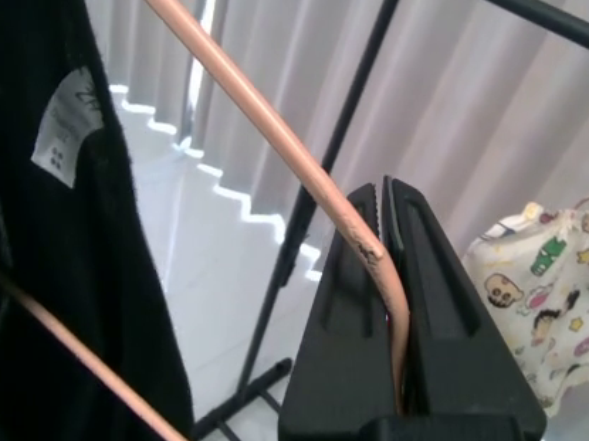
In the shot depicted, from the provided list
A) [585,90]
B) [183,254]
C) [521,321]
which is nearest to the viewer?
[521,321]

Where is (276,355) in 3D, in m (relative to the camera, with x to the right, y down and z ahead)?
(-0.050, 0.395, 1.368)

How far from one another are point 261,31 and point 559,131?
1.02 m

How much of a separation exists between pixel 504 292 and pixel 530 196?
739 millimetres

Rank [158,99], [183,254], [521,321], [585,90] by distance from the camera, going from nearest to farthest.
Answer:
[521,321] → [585,90] → [183,254] → [158,99]

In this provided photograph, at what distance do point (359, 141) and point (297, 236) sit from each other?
65.2 cm

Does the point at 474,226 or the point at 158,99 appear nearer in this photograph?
the point at 474,226

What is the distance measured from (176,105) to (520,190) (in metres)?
1.46

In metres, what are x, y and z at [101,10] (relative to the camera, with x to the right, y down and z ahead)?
(-0.869, -0.954, 2.129)

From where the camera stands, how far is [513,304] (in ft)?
1.66

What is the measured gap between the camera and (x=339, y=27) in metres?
1.35

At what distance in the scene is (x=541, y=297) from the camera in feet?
1.70

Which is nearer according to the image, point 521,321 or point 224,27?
point 521,321

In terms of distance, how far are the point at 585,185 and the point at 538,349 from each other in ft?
2.04

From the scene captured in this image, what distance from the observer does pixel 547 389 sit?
675 millimetres

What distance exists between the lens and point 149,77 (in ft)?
6.80

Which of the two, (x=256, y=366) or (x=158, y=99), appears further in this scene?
(x=158, y=99)

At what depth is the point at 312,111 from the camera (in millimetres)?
1536

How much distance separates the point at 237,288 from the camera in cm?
152.1

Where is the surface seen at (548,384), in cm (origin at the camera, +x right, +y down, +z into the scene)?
(39.0, 25.4, 67.0)

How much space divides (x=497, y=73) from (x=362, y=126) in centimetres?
44.8

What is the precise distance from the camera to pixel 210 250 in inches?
63.70

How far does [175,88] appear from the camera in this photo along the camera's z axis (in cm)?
198.0
